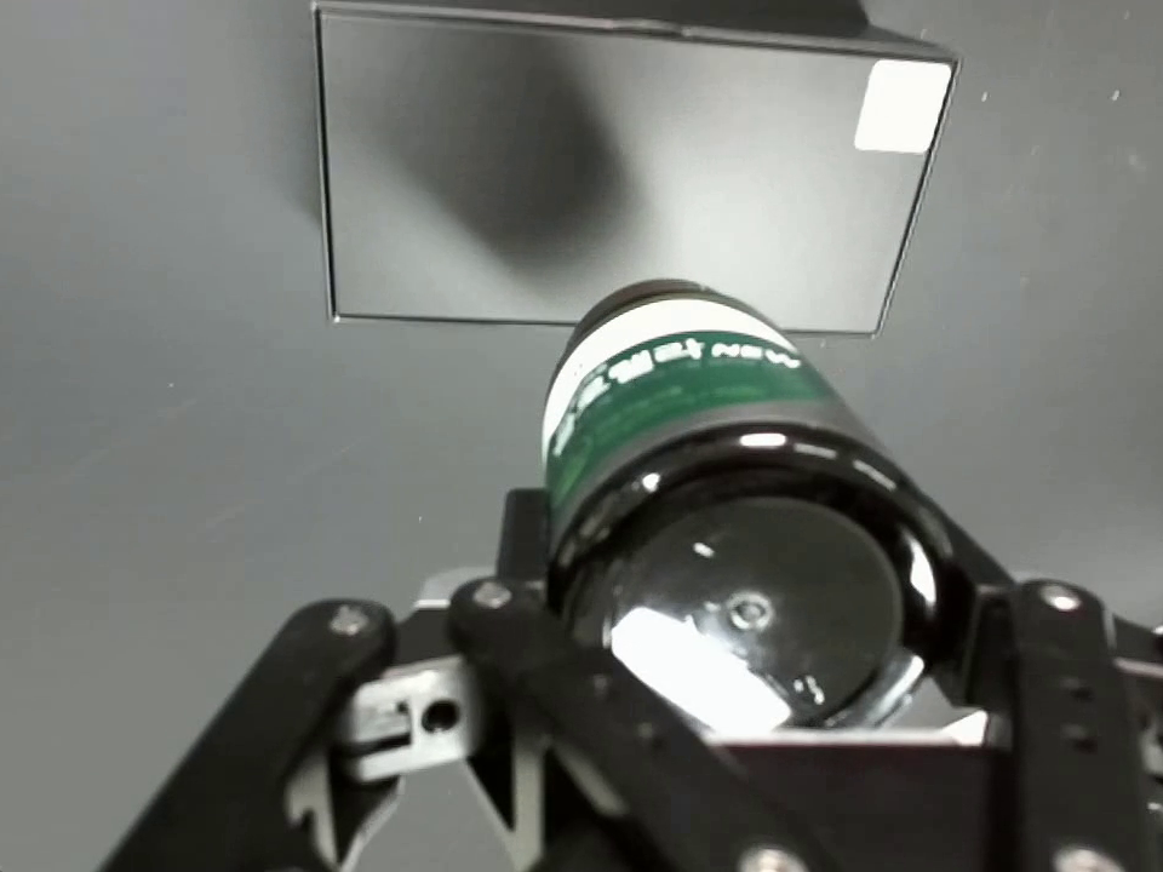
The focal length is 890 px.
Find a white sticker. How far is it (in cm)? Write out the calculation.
Position in the image: (904, 107)
Edge pixels: (862, 97), (939, 116)
Size in the image = √((939 − 862)² + (116 − 97)²) = 79 px
Real size ≈ 2.7 cm
Depth = focal length × real size ÷ size in the image = 890 × 2.7 ÷ 79 = 30.4 cm
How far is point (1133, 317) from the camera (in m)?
0.422
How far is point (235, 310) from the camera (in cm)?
37.9
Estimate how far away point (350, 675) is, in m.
0.103
